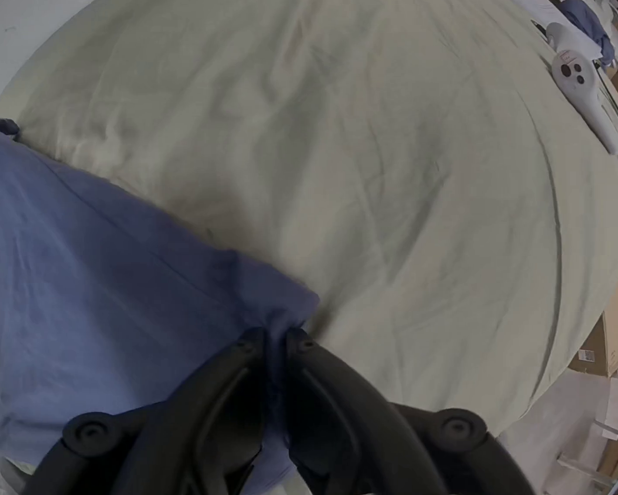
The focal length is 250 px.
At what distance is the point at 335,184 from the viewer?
0.124m

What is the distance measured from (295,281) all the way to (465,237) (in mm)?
93

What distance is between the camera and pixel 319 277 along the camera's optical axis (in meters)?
0.116

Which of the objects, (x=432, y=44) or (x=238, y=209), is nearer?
(x=238, y=209)

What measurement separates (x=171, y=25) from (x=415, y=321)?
1.131 ft

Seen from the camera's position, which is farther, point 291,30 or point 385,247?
point 291,30

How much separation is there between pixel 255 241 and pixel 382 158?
0.265 ft

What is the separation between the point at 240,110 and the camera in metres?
0.135

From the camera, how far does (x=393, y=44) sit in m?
0.145

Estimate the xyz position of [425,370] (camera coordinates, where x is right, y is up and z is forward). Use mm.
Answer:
(59, -61, 107)

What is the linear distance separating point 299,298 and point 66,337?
0.579ft

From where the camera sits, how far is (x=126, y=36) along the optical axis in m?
0.172

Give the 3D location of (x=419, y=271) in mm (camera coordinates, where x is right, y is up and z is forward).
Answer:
(55, -12, 116)

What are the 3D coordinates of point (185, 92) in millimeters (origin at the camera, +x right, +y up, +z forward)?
(-87, 113, 140)

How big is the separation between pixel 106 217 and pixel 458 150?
22.5cm

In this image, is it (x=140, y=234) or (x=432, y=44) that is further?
(x=432, y=44)

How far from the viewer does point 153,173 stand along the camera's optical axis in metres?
0.129

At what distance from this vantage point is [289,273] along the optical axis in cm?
11.6

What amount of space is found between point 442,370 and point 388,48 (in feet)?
0.702

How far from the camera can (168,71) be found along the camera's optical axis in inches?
5.79

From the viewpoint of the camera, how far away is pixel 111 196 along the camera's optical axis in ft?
0.406
